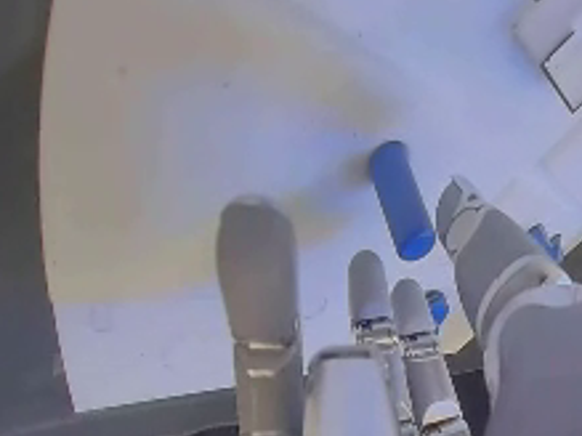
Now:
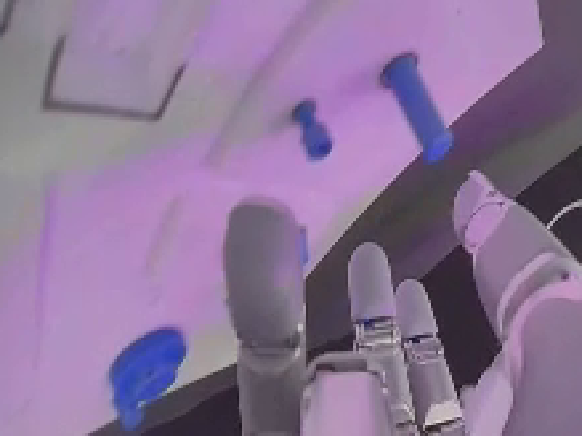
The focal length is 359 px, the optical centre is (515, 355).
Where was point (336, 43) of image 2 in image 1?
out of view
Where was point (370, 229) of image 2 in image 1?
[581, 253]
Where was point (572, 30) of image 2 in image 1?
out of view
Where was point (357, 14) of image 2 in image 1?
out of view
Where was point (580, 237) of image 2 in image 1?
out of view
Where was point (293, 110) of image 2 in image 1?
out of view
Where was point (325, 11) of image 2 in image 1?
out of view
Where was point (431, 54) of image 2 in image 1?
out of view
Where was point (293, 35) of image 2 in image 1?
out of view
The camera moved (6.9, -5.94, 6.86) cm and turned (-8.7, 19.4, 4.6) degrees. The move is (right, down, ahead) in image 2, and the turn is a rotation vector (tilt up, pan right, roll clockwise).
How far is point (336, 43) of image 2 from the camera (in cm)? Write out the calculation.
Match in image 1: out of view, so can't triangulate
Estimated depth ~ 11.1 cm
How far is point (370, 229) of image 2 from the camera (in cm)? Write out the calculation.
Match in image 1: (581, 253)
Lens distortion: too large to triangulate
Estimated depth ~ 31.9 cm
